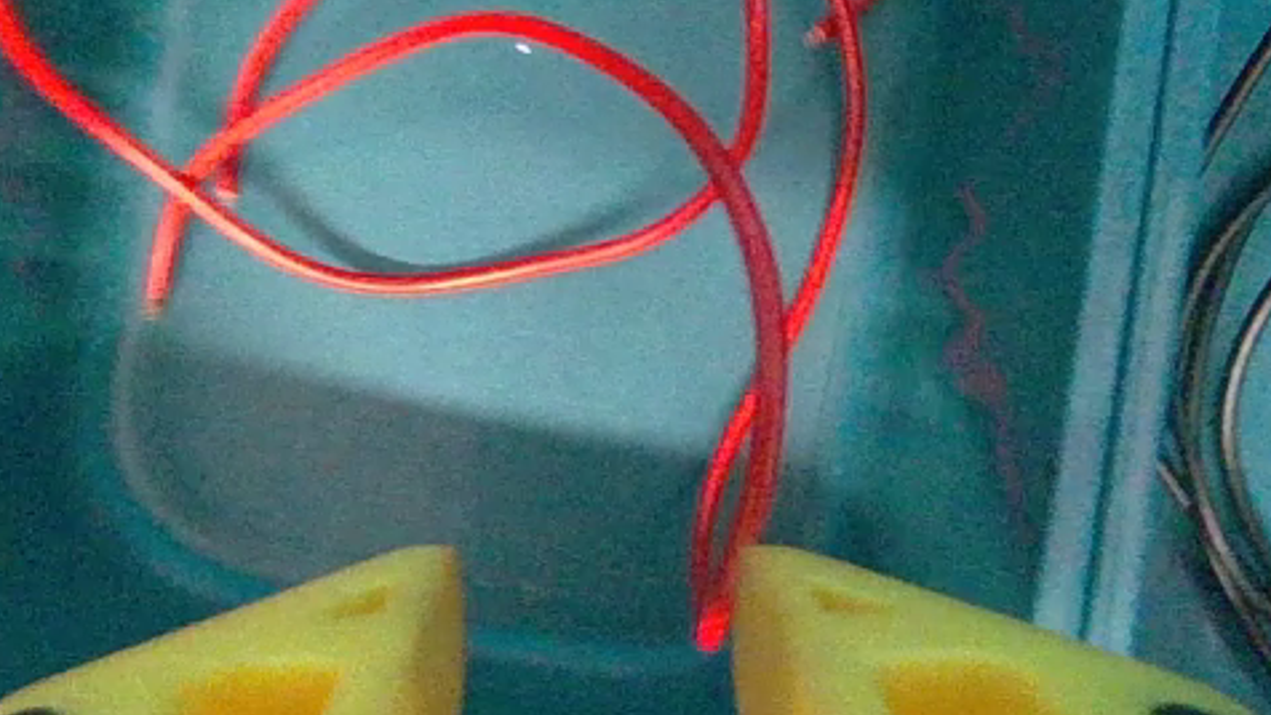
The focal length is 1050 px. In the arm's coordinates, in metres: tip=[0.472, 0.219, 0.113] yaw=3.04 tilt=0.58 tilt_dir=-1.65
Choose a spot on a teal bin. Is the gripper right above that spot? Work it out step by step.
Teal bin: at (1007, 444)
Where the gripper would land: (605, 473)
Offset right in the image ~ 0.052 m
Offset up in the image ~ 0.009 m
Image right, in the arm's axes = (cos(yaw), sin(yaw)) = (cos(3.04), sin(3.04)) = (-0.995, 0.101)
Image up, in the arm's axes = (-sin(yaw), cos(yaw)) = (-0.101, -0.995)
Move = offset right * image right + offset up * image up = 0.052 * (-0.995, 0.101) + 0.009 * (-0.101, -0.995) = (-0.053, -0.004) m
Target = tip + move = (0.472, 0.219) + (-0.053, -0.004) = (0.419, 0.215) m
Distance to move = sqrt((-0.053)**2 + (-0.004)**2) = 0.053 m
Lined up (within 0.02 m)? 0.053 >= 0.02, so no
